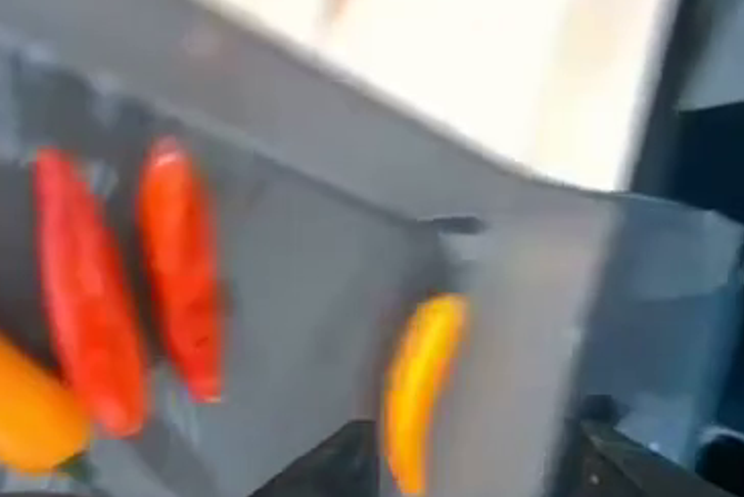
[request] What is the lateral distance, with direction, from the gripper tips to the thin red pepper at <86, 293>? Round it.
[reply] 8 cm left
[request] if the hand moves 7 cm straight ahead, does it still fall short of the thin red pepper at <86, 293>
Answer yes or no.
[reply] no
